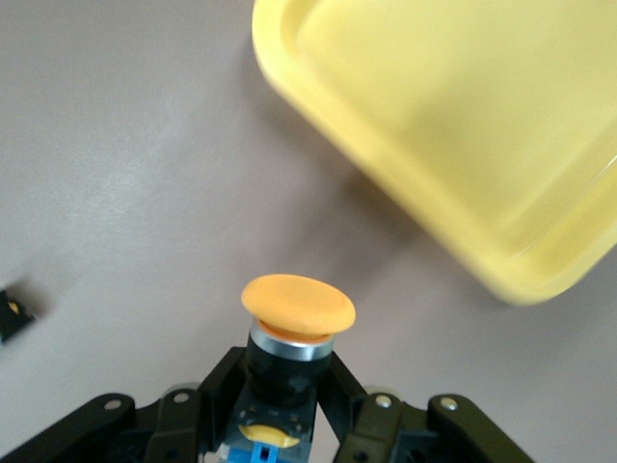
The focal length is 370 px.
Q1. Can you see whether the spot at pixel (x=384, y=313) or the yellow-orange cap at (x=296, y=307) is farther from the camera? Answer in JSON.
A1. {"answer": "spot at pixel (x=384, y=313)"}

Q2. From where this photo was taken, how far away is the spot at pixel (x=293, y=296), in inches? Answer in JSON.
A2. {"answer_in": 5.0}

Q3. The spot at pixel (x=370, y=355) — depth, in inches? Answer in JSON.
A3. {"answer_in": 11.1}

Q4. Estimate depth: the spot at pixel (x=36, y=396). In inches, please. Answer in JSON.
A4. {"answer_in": 10.5}

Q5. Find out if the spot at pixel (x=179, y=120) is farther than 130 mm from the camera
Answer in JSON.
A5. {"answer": true}

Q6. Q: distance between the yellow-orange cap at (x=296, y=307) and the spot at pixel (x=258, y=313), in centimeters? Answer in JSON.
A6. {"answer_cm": 1.3}

